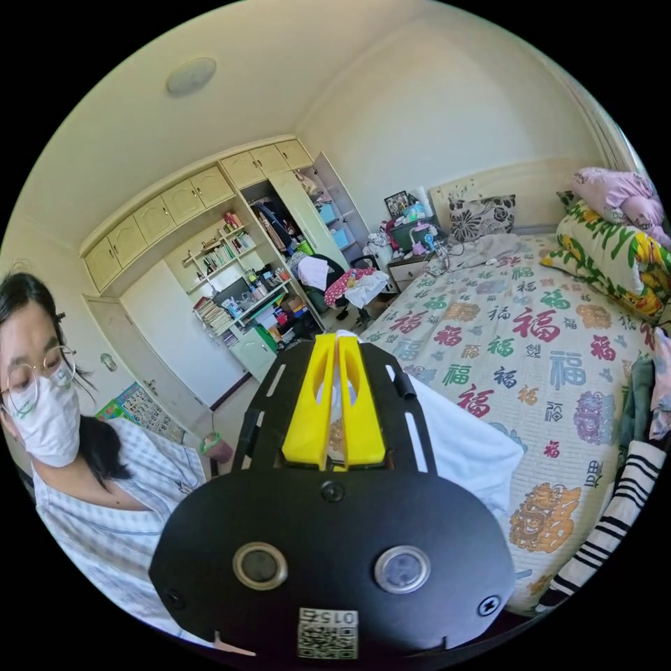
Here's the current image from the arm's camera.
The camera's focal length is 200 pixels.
Taking depth into account, what's the distance between the spot at 404,237 and the spot at 391,212?
=> 0.48 m
Measure how much further back the spot at 391,212 is relative to the spot at 481,252.
=> 0.89 m
How far from the camera would you say the spot at 404,237 is?
=> 1.93 m
I'd like to know which is nearer the camera: the spot at 203,349 or the spot at 165,393.
=> the spot at 165,393
How much distance lies between the spot at 394,195 and the spot at 263,301, point to point?
=> 2.12 m
Is the spot at 394,195 more than 3 m from where the picture was taken? Answer yes or no.
=> no
Between the spot at 165,393 and the spot at 203,349, how far is it?
=> 0.91 m
Tell me the distance from the camera to the spot at 263,301.
=> 2.41 m
